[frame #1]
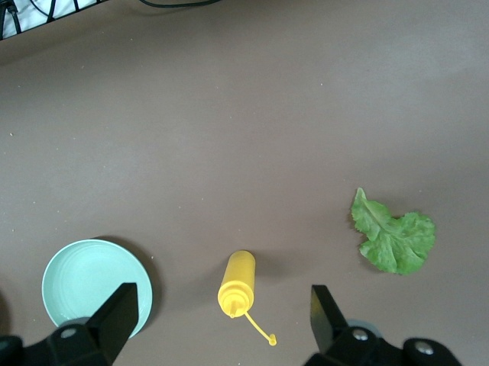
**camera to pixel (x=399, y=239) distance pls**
497 millimeters

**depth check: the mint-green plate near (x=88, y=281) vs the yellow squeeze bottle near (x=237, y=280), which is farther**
the mint-green plate

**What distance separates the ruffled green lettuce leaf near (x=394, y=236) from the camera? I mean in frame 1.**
495 millimeters

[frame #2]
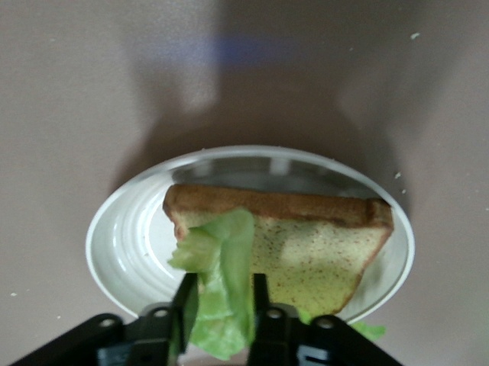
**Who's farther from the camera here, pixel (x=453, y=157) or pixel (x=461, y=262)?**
pixel (x=461, y=262)

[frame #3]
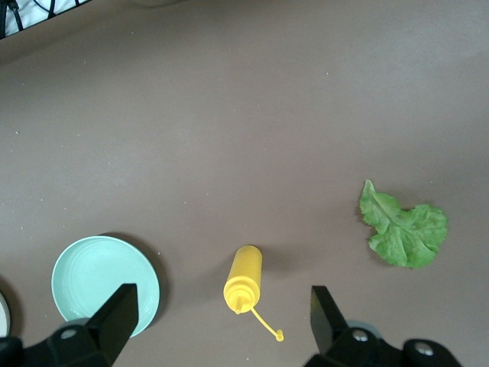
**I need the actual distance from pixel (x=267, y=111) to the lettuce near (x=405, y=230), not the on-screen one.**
299 millimeters

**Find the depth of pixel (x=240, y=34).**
472 millimeters

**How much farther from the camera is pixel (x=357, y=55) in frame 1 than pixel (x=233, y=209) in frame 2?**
327 millimeters

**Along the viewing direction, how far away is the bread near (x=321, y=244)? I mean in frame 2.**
160 millimeters

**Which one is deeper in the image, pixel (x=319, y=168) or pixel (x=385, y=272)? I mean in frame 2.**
pixel (x=385, y=272)

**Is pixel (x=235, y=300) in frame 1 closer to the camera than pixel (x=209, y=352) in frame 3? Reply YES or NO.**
YES

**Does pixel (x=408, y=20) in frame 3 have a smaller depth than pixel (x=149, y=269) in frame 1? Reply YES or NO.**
YES

